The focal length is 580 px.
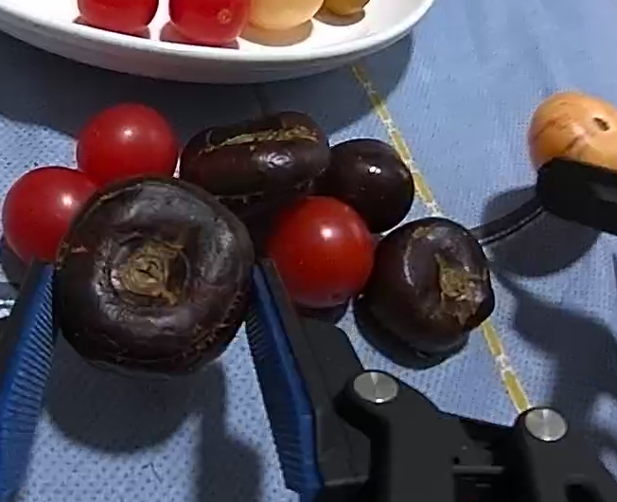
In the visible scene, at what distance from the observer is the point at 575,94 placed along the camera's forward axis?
182 mm

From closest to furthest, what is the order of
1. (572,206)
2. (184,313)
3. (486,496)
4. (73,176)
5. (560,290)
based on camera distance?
(486,496)
(184,313)
(73,176)
(572,206)
(560,290)

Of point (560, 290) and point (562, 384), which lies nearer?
point (562, 384)

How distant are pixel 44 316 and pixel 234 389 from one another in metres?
0.063

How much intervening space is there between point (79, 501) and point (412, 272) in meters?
0.104

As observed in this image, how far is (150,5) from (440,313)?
0.455 ft

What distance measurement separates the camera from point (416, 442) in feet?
0.243

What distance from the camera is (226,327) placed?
0.369 feet

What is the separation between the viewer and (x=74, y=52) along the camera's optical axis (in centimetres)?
16.2

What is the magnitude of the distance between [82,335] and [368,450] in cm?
6.0

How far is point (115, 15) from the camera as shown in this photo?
0.577 ft

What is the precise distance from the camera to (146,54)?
0.516 ft

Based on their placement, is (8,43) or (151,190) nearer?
(151,190)

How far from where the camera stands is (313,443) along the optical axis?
0.247 feet

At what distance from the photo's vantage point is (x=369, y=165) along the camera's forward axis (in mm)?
172

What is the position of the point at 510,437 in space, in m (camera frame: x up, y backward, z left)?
(-0.028, -0.080, -0.031)

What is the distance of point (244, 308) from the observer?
115mm

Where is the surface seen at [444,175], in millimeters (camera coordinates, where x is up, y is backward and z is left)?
(27, -221, -53)

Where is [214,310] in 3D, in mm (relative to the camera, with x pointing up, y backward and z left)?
(-11, -111, 18)

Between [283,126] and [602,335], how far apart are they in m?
0.143

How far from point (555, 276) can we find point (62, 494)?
17.8 cm

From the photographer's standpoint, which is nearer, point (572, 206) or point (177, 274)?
point (177, 274)

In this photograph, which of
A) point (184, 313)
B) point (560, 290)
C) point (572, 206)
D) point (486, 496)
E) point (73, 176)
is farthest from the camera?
point (560, 290)
